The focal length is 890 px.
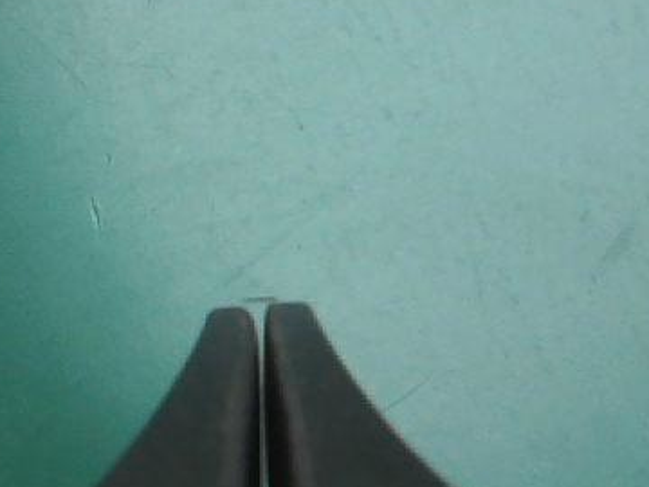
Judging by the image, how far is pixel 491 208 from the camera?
231 millimetres

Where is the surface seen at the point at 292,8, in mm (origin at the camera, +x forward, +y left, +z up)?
(241, 8, 65)

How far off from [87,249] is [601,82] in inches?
5.59

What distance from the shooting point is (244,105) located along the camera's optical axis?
23.3 cm

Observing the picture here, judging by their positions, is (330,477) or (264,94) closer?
(330,477)

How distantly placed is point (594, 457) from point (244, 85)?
0.123 metres

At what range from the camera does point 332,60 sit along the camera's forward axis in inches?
9.38

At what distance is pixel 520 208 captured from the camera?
0.761 feet

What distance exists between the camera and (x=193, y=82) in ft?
0.765

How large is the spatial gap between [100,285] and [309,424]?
5.53 inches

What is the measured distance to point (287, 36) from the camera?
0.239 meters

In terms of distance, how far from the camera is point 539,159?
236 mm

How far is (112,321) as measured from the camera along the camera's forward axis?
0.216 meters

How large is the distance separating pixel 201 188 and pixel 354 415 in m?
0.143

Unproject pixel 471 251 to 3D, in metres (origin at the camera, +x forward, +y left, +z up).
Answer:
(0.228, -0.036, -0.002)

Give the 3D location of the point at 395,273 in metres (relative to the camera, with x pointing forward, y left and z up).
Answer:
(0.225, -0.017, -0.007)

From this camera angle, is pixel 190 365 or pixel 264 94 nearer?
pixel 190 365

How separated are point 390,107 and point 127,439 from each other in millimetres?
106

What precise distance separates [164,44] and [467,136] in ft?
0.277

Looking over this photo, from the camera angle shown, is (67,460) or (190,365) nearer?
(190,365)

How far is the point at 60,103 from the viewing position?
0.228 meters
